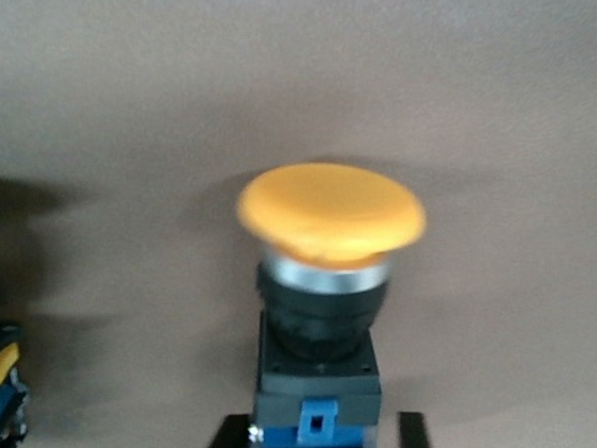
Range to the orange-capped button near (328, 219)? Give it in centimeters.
11.4 centimeters
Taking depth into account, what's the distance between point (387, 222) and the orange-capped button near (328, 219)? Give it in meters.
0.013 meters
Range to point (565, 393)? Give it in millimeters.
174 millimeters
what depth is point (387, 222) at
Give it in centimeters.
11.6 centimeters
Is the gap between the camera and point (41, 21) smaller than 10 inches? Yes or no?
yes
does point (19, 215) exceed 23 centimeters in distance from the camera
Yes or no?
no
